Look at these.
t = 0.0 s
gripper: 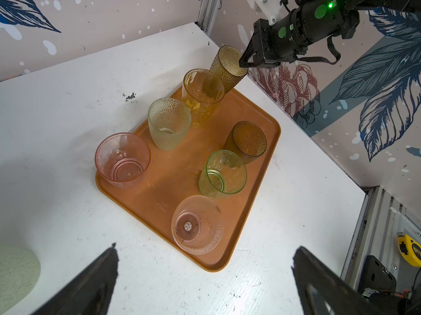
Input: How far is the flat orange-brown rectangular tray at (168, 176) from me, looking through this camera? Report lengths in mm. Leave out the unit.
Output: 345
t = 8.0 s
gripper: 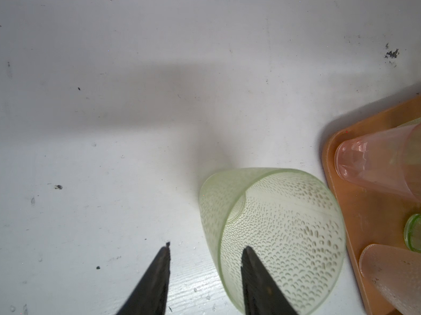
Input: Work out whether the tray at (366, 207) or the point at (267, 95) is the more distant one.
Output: tray at (366, 207)
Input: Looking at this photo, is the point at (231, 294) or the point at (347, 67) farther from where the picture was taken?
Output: point at (347, 67)
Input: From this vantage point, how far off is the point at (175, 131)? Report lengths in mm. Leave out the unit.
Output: 196
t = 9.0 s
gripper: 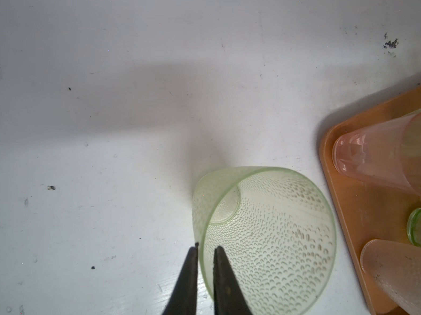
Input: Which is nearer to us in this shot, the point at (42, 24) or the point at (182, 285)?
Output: point at (182, 285)
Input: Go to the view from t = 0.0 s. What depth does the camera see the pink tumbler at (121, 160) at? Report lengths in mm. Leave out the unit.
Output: 319
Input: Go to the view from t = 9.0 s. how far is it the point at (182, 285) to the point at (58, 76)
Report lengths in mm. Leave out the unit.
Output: 209
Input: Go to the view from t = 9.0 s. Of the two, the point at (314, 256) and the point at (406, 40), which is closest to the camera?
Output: point at (314, 256)
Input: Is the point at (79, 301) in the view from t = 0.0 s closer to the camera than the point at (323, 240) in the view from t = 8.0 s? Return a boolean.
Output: true
